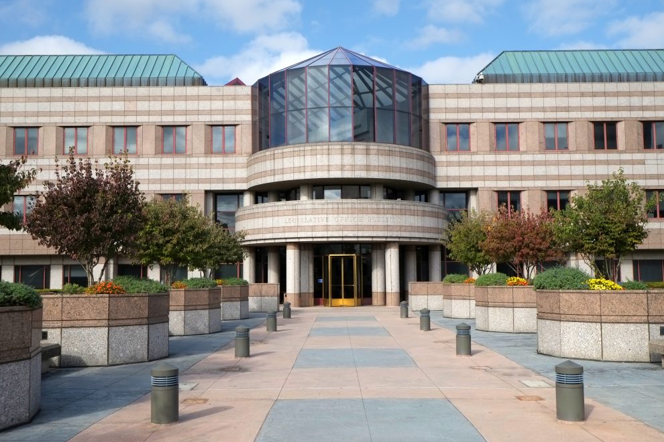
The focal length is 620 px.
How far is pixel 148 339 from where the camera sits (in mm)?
15878

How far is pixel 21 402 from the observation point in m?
9.36

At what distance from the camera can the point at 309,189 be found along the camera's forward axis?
43472 mm

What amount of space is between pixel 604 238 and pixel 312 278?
2364 centimetres

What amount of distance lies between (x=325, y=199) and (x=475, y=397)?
32695 millimetres

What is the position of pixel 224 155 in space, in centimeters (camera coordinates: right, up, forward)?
(-809, 492, 4651)

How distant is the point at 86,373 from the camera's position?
46.4ft

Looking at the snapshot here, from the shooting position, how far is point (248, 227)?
43781 mm

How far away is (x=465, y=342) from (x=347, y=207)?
24930 mm

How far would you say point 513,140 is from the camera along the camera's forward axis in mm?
46854

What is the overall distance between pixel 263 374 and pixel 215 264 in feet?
66.2

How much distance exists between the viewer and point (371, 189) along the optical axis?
143ft

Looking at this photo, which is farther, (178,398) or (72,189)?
(72,189)

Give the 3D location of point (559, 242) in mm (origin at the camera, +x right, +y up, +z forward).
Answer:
(9409, -903, 25639)

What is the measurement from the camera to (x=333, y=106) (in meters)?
42.2

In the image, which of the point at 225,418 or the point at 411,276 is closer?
the point at 225,418

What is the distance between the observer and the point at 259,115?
45.7 metres

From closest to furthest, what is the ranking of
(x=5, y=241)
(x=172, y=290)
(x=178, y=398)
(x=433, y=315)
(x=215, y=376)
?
1. (x=178, y=398)
2. (x=215, y=376)
3. (x=172, y=290)
4. (x=433, y=315)
5. (x=5, y=241)

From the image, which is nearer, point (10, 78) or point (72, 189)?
point (72, 189)

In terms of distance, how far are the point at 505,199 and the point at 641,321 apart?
32.7 meters

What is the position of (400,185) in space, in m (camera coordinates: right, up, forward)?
(5.02, 2.57, 45.16)

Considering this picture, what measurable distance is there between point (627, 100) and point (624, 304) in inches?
1443

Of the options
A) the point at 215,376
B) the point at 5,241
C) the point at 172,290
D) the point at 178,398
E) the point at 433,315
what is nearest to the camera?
the point at 178,398
